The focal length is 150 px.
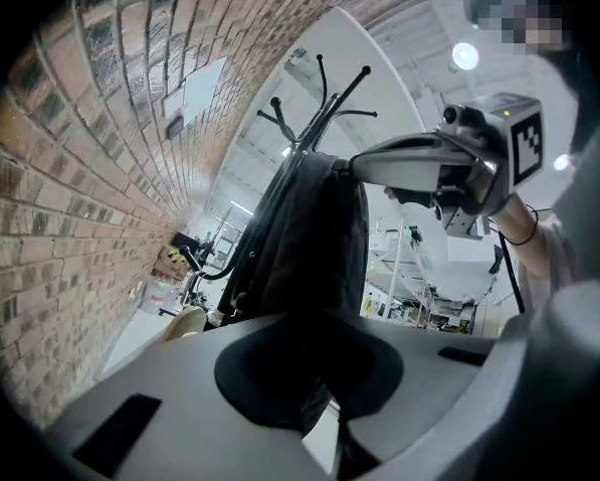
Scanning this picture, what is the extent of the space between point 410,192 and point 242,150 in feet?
9.012

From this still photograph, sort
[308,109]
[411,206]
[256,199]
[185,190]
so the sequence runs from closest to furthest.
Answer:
[185,190]
[308,109]
[411,206]
[256,199]

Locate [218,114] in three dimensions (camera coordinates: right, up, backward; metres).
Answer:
(-0.519, 0.796, -0.718)

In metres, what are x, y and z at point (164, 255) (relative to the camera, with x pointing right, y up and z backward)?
(-1.713, -0.197, -1.544)

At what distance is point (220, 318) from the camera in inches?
8.42

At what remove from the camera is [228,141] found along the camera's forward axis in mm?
1555

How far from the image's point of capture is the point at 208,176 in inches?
73.68

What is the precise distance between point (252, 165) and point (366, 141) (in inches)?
81.99

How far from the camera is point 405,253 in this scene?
1.610 metres

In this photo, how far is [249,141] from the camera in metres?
2.191

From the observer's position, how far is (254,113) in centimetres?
165.0

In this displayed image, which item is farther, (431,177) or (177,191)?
(177,191)

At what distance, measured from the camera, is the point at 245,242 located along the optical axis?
25.1 centimetres

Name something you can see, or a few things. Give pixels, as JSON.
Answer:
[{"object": "black coat rack", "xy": [337, 110]}]

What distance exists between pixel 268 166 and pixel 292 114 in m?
1.091

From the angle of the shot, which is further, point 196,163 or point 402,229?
point 402,229

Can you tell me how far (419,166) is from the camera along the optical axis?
8.9 centimetres

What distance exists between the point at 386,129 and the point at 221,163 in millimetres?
2437
